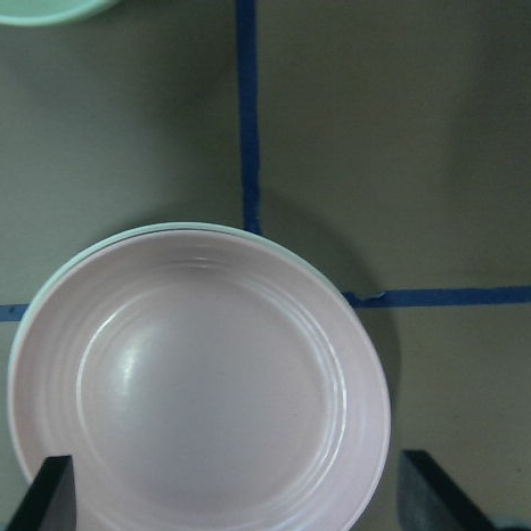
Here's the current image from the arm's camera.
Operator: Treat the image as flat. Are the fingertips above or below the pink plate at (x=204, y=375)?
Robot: below
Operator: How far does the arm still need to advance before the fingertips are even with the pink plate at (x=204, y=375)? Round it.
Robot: 6 in
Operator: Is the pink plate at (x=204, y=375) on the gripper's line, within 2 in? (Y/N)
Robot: Y
